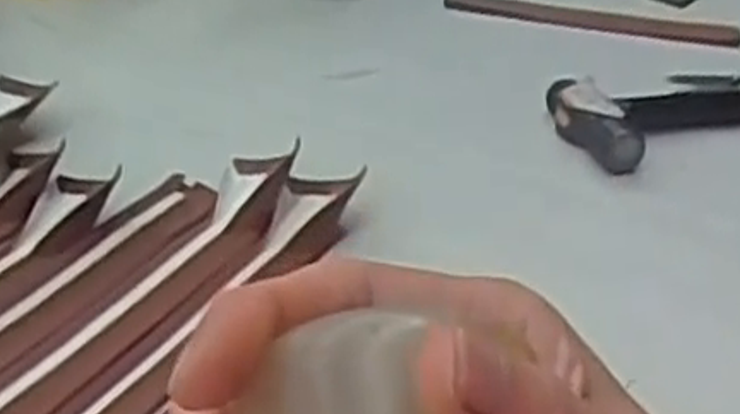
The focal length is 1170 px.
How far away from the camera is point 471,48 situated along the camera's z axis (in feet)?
2.471

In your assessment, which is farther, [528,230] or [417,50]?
[417,50]

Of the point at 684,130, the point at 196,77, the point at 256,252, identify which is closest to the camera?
the point at 256,252

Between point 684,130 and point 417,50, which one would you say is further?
point 417,50

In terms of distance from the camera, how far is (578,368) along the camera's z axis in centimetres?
25.3

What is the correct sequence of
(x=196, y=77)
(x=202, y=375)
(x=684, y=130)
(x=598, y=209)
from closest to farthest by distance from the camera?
(x=202, y=375) → (x=598, y=209) → (x=684, y=130) → (x=196, y=77)

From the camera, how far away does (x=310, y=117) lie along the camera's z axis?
72.8cm

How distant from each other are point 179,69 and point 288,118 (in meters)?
0.073

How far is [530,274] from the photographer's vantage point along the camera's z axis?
22.21 inches

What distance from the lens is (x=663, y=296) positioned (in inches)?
21.44

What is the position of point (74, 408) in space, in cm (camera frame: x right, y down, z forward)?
(-10.8, 7.3, 43.2)

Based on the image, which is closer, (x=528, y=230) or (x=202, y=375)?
(x=202, y=375)

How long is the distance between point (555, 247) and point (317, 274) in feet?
1.120

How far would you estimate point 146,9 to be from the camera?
74.7cm

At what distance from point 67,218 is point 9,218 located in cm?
2.5

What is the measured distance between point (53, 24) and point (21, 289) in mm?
294

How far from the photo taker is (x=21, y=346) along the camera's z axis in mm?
451

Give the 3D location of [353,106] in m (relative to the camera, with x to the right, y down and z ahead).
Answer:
(-0.010, -0.062, 0.726)

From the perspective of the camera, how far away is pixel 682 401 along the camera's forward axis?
0.473 meters

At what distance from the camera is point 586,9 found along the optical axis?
79.5 cm

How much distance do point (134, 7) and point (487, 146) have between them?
25.1 cm

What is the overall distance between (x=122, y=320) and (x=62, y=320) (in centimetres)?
2.3

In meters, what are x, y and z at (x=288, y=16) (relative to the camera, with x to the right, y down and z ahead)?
(-0.052, -0.122, 0.755)
